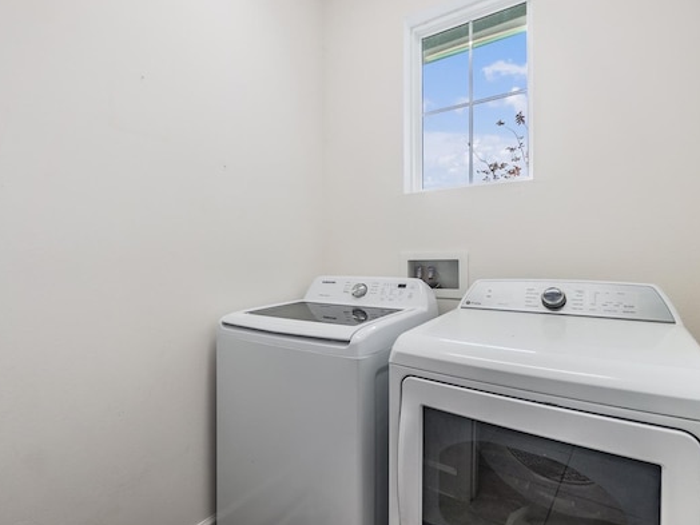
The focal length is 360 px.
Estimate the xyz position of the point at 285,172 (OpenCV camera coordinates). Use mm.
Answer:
(-305, -414, 1691)

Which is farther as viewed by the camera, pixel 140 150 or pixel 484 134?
pixel 484 134

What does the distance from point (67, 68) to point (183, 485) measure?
1.34 meters

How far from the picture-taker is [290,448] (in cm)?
108

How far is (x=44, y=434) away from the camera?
0.90m

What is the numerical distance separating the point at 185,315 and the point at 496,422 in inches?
39.5

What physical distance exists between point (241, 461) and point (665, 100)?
5.93 feet

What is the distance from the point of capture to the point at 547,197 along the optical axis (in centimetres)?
140

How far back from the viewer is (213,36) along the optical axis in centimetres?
136

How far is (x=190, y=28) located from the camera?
4.18 feet

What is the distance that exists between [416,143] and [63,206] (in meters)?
1.45

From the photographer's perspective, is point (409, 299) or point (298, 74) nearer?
point (409, 299)

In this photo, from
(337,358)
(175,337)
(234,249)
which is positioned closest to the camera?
(337,358)

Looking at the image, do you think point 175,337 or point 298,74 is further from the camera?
point 298,74

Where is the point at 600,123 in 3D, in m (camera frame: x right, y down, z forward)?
(0.86, -0.48, 1.31)

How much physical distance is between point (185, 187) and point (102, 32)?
478 millimetres

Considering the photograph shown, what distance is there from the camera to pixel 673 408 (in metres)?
0.61

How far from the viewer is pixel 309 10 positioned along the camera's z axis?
186 centimetres

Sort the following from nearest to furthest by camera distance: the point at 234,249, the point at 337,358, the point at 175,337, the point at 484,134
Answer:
the point at 337,358 → the point at 175,337 → the point at 234,249 → the point at 484,134

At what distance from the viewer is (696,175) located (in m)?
1.18

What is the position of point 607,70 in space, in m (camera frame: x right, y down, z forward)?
(0.87, -0.66, 1.30)

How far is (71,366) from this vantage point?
0.95 metres

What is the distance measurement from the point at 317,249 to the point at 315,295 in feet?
1.08
